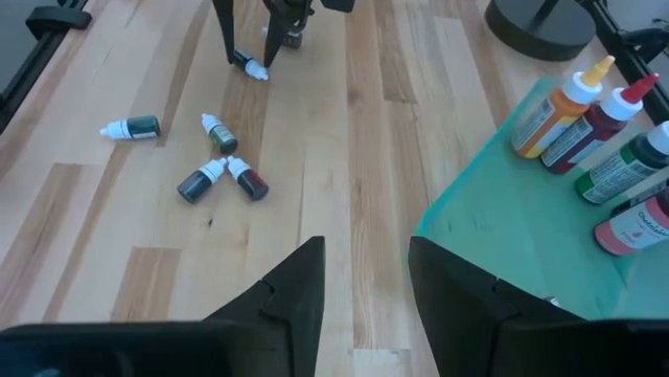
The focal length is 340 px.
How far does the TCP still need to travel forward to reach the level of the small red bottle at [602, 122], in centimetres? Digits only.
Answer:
21.2
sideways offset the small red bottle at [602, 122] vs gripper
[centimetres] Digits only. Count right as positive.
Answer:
23.1
